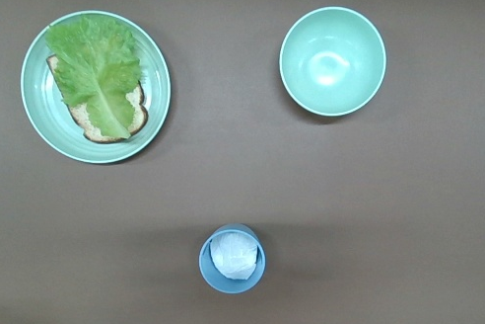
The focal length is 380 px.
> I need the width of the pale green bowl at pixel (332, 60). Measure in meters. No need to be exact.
Around 0.14 meters, I'd say.
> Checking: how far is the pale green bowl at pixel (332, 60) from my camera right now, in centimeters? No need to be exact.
Maybe 52 centimeters.
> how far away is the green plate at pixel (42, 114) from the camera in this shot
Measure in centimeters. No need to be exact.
The green plate at pixel (42, 114) sits about 52 centimeters away.
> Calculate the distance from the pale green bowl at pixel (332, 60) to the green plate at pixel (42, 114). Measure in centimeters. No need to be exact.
About 41 centimeters.
